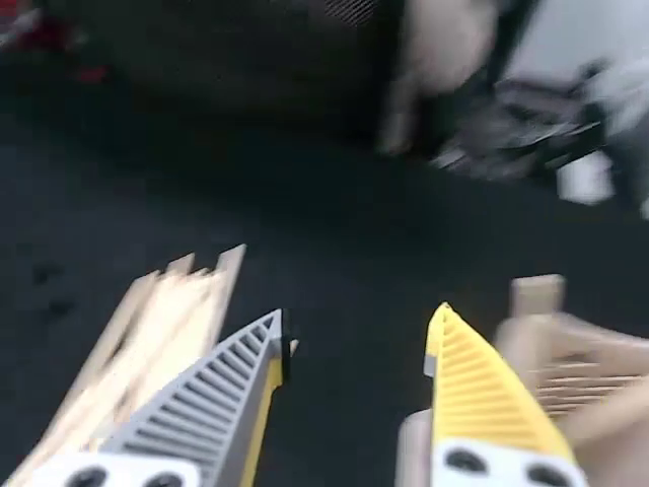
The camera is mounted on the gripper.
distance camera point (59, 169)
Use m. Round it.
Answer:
~0.39m
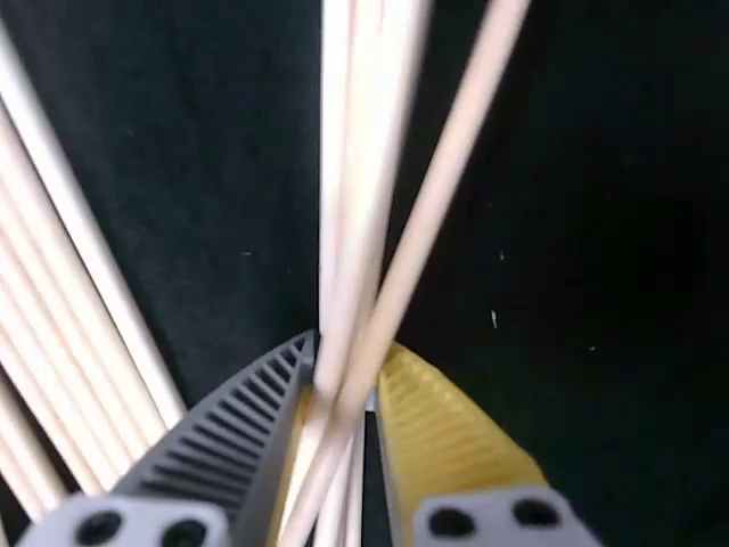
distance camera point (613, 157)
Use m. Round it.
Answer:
~0.11m
